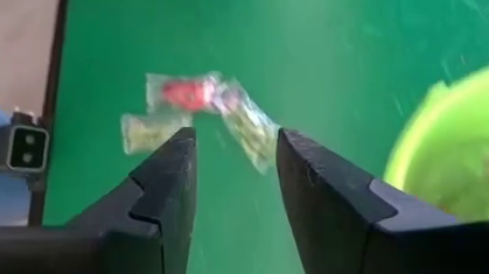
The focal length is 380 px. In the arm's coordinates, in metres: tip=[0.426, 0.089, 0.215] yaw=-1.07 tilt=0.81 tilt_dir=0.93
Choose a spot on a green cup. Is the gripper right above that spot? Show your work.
Green cup: at (488, 159)
Going straight down, the gripper lands at: (334, 198)
Offset right in the image ~ 0.103 m
Offset up in the image ~ 0.021 m
Image right, in the arm's axes = (cos(yaw), sin(yaw)) = (cos(-1.07), sin(-1.07)) = (0.480, -0.877)
Image up, in the arm's axes = (-sin(yaw), cos(yaw)) = (0.877, 0.480)
Move = offset right * image right + offset up * image up = 0.103 * (0.480, -0.877) + 0.021 * (0.877, 0.480) = (0.068, -0.080) m
Goal = tip + move = (0.426, 0.089) + (0.068, -0.080) = (0.494, 0.009) m
Length of the move = sqrt(0.068**2 + (-0.080)**2) = 0.105 m
Lined up (within 0.02 m)? 0.105 >= 0.02, so no
